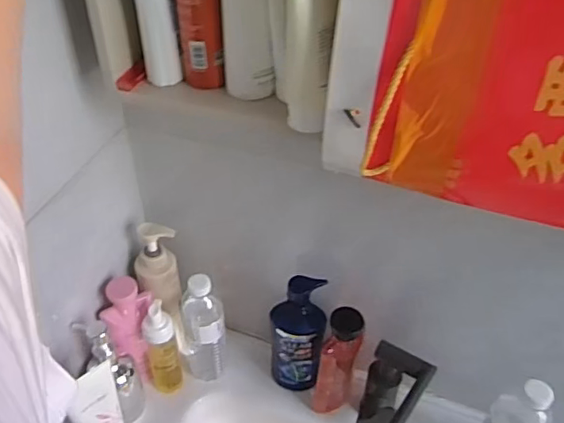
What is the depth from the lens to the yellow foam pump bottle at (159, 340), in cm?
84.0
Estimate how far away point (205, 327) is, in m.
0.820
